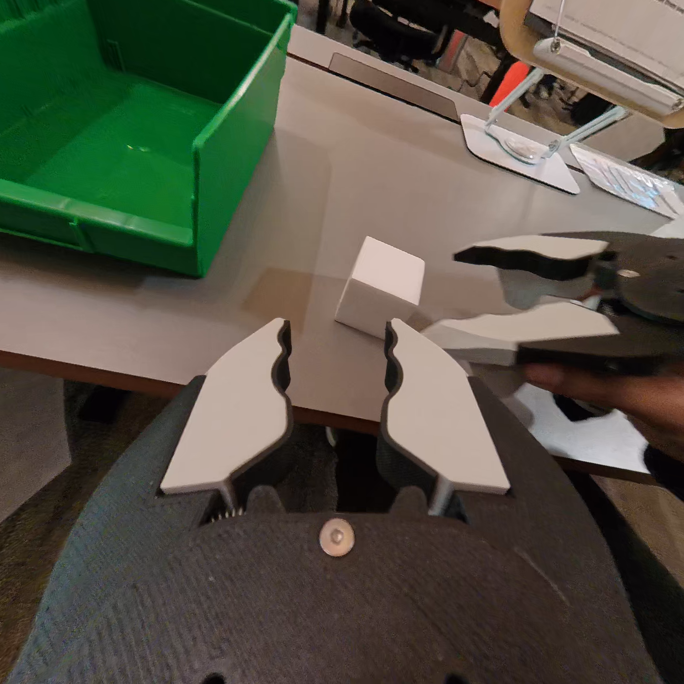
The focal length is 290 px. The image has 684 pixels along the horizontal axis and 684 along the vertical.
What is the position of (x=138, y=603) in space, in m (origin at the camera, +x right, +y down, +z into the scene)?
(-0.030, 0.039, 0.043)

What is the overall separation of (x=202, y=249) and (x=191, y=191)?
0.12 meters

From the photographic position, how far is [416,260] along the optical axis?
0.714ft

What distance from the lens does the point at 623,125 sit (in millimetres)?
2017

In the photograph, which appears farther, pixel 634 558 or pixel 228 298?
pixel 634 558

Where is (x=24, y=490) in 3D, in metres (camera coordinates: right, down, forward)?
(-0.540, 0.252, 0.488)

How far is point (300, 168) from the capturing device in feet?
1.06

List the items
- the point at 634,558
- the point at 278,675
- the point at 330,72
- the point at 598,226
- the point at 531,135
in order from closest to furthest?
the point at 278,675, the point at 634,558, the point at 598,226, the point at 330,72, the point at 531,135

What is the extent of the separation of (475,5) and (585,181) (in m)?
1.48

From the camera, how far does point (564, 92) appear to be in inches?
166.47

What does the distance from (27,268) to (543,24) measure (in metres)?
0.58

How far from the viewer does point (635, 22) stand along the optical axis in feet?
1.12

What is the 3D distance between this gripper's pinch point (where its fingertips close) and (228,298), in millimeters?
111

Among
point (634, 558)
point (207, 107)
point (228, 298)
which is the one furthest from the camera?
point (207, 107)

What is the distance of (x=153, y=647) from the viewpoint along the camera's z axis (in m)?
0.04

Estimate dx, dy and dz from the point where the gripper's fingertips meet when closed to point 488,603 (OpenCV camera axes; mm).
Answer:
(23, 48, -102)

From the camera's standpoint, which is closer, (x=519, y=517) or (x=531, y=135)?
(x=519, y=517)

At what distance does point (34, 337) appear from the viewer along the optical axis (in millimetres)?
166

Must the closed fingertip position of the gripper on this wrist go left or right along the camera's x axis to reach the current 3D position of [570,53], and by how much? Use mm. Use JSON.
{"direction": "right", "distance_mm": 281}

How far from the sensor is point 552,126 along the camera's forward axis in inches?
129.41

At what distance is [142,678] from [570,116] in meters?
5.59

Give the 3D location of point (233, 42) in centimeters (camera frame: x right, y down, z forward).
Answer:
(-11.3, -31.0, 29.7)

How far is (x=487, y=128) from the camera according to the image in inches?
20.74

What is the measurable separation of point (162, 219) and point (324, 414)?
204mm

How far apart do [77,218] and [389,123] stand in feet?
1.50

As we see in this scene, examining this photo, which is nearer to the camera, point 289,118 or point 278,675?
point 278,675

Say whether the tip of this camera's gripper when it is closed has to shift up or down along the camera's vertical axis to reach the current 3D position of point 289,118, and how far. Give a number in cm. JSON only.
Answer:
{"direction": "up", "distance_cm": 28.2}
